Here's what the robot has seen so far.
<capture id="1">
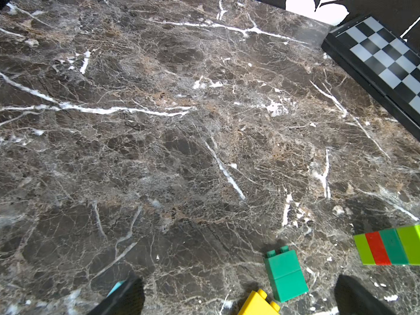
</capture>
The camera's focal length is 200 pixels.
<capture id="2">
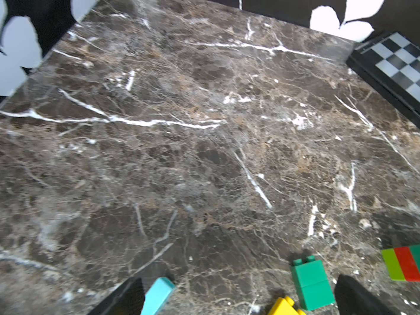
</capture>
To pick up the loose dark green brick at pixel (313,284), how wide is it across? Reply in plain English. 35 millimetres wide.
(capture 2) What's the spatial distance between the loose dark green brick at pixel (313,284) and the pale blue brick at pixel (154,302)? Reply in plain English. It's about 152 millimetres.
